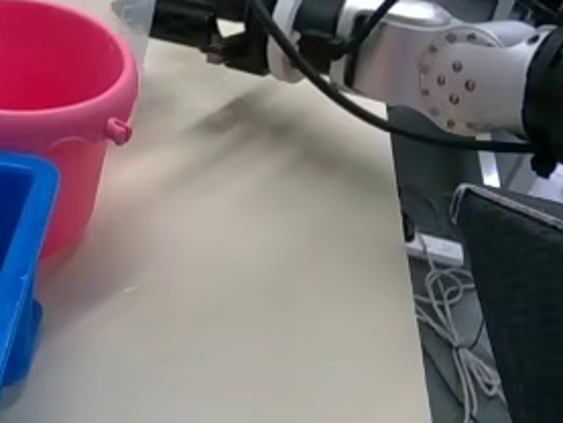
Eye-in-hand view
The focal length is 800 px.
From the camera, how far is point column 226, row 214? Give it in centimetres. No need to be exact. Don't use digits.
Forty-two centimetres.

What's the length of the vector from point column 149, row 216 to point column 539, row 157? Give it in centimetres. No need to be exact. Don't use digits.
Twenty centimetres.

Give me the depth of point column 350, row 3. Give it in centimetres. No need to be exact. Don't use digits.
Forty-four centimetres.

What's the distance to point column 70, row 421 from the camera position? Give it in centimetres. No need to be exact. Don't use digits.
Twenty-nine centimetres.

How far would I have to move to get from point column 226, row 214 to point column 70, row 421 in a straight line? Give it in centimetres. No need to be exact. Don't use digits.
Fifteen centimetres.

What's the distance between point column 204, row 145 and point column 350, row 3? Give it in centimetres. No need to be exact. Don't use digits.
Eleven centimetres.

